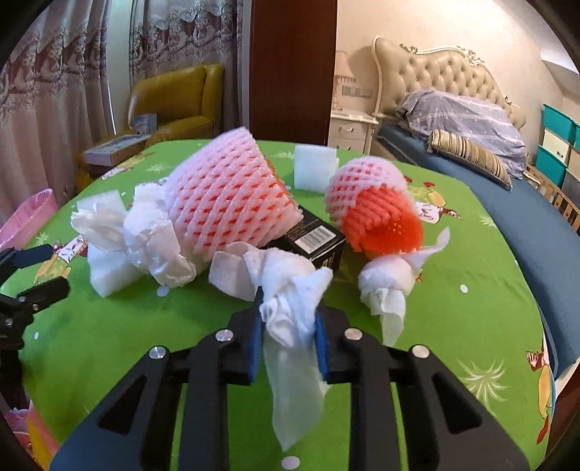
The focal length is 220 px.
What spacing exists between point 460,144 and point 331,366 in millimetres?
1323

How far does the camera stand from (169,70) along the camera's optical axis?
1287 mm

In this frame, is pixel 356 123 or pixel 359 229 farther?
pixel 356 123

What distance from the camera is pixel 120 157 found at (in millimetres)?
879

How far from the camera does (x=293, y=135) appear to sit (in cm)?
71.1

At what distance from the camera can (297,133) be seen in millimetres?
705

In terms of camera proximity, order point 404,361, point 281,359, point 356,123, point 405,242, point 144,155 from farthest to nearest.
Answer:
1. point 356,123
2. point 144,155
3. point 405,242
4. point 281,359
5. point 404,361

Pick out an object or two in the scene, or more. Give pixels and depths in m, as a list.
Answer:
- black box (311,240): 0.156 m
- table (471,290): 0.164 m
- crumpled tissue (290,290): 0.109 m

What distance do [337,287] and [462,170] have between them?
3.722 ft

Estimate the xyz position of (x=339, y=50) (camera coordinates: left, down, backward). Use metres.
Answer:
(-0.377, -1.424, -1.221)

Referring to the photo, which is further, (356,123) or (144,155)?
(356,123)

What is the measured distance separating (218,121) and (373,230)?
66.53 inches

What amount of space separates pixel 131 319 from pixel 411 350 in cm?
19.0

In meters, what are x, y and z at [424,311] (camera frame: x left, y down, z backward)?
(-0.110, 0.060, -0.152)

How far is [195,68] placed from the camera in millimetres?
1155

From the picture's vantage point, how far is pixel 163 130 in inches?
34.79

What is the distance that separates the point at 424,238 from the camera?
0.222m

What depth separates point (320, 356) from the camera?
0.074 m
